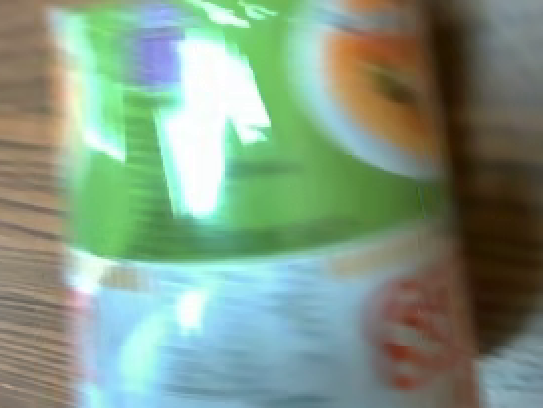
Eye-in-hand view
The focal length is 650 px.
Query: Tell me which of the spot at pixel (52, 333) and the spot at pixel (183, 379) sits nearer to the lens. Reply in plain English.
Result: The spot at pixel (183, 379).
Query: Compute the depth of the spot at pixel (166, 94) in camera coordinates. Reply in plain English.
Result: 0.106 meters.
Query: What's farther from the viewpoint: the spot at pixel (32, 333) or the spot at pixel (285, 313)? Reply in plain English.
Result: Looks like the spot at pixel (32, 333).
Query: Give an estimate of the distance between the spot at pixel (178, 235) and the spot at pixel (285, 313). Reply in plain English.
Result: Around 0.022 meters.
